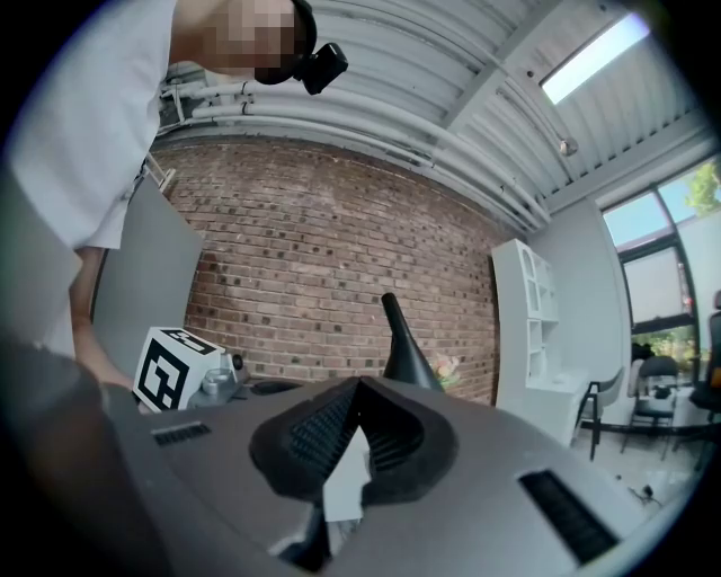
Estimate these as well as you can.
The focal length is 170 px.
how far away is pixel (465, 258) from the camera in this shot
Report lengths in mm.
It's about 1292 millimeters away.
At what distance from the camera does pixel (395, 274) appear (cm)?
Looks like 104 centimeters.
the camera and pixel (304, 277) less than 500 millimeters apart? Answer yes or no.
no
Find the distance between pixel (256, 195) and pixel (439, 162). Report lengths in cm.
Approximately 149 centimeters.
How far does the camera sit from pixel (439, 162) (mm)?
Pixel (439, 162) sits about 1245 millimeters away.
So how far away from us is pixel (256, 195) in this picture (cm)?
87 centimeters from the camera.
